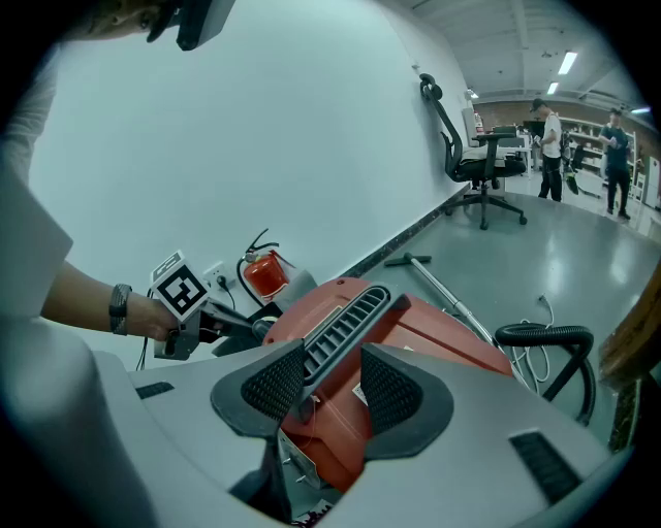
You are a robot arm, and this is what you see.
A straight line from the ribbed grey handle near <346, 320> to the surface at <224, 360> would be 3.6 inches long.
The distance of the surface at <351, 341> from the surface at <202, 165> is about 26.2 inches.
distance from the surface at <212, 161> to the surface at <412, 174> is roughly 43.4 inches
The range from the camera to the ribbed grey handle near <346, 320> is 4.9 inches.
